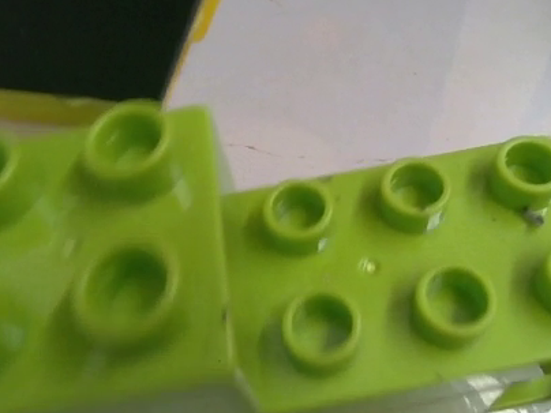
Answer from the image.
Point column 244, row 271 lies at roughly 6.9 centimetres from the camera.
Point column 267, row 151 lies at roughly 23.5 centimetres from the camera.
Point column 267, row 40 lies at roughly 29.0 centimetres from the camera.
Point column 299, row 239 lies at roughly 6.7 centimetres from the camera.
Point column 532, row 18 lies at roughly 30.4 centimetres from the camera.
Point column 248, row 295 lies at roughly 6.7 centimetres from the camera.
The z-distance from the camera to point column 353, row 168 is 22.8 centimetres.
The direct distance between point column 267, row 151 and point column 299, row 239 works out to 17.0 centimetres.
